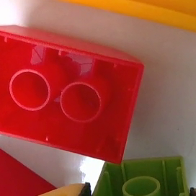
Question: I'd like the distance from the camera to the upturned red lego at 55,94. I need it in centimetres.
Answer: Looks like 8.7cm.

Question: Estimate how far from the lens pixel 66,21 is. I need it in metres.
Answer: Looks like 0.102m.

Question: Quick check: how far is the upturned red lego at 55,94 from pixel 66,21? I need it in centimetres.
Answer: It's about 3.0cm.

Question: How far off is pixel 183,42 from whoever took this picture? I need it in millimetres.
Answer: Maybe 95mm.

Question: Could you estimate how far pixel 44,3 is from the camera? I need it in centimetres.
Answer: Its depth is about 10.2cm.

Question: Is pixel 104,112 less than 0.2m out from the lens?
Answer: Yep.

